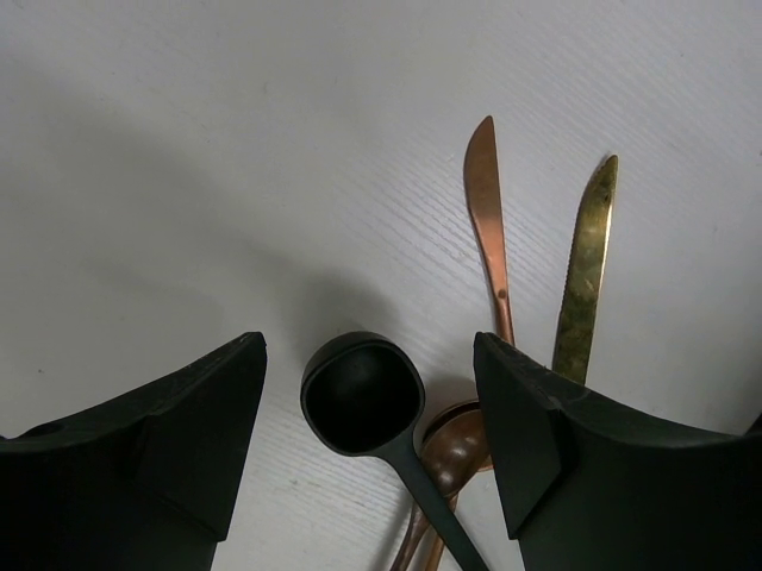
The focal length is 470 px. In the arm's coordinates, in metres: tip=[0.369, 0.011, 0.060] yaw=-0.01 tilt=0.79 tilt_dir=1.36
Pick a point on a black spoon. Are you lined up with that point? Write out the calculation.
Black spoon: at (363, 397)
Spot straight below the gripper: (354, 325)
Gap right in the image ≈ 0.003 m
Gap up in the image ≈ -0.030 m
Image right, in the arm's axes = (cos(yaw), sin(yaw)) = (cos(-0.01), sin(-0.01)) = (1.000, -0.010)
Image up, in the arm's axes = (-sin(yaw), cos(yaw)) = (0.010, 1.000)
Move = gap right * image right + gap up * image up = 0.003 * (1.000, -0.010) + (-0.030) * (0.010, 1.000) = (0.003, -0.030) m
New position = tip + move = (0.369, 0.011) + (0.003, -0.030) = (0.372, -0.019) m
Distance to move = sqrt(0.003^2 + (-0.030)^2) = 0.030 m
Lined up (within 0.02 m)? 0.030 >= 0.02, so no
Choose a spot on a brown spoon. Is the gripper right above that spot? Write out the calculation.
Brown spoon: at (454, 452)
Spot straight below the gripper: (354, 325)
Gap right in the image ≈ 0.041 m
Gap up in the image ≈ -0.056 m
Image right, in the arm's axes = (cos(yaw), sin(yaw)) = (cos(-0.01), sin(-0.01)) = (1.000, -0.010)
Image up, in the arm's axes = (-sin(yaw), cos(yaw)) = (0.010, 1.000)
Move = gap right * image right + gap up * image up = 0.041 * (1.000, -0.010) + (-0.056) * (0.010, 1.000) = (0.040, -0.056) m
New position = tip + move = (0.369, 0.011) + (0.040, -0.056) = (0.409, -0.045) m
Distance to move = sqrt(0.040^2 + (-0.056)^2) = 0.069 m
Lined up (within 0.02 m)? 0.069 >= 0.02, so no
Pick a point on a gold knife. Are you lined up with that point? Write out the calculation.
Gold knife: at (593, 217)
Spot straight below the gripper: (354, 325)
Gap right in the image ≈ 0.110 m
Gap up in the image ≈ 0.041 m
Image right, in the arm's axes = (cos(yaw), sin(yaw)) = (cos(-0.01), sin(-0.01)) = (1.000, -0.010)
Image up, in the arm's axes = (-sin(yaw), cos(yaw)) = (0.010, 1.000)
Move = gap right * image right + gap up * image up = 0.110 * (1.000, -0.010) + 0.041 * (0.010, 1.000) = (0.110, 0.040) m
New position = tip + move = (0.369, 0.011) + (0.110, 0.040) = (0.479, 0.051) m
Distance to move = sqrt(0.110^2 + 0.040^2) = 0.117 m
Lined up (within 0.02 m)? 0.117 >= 0.02, so no
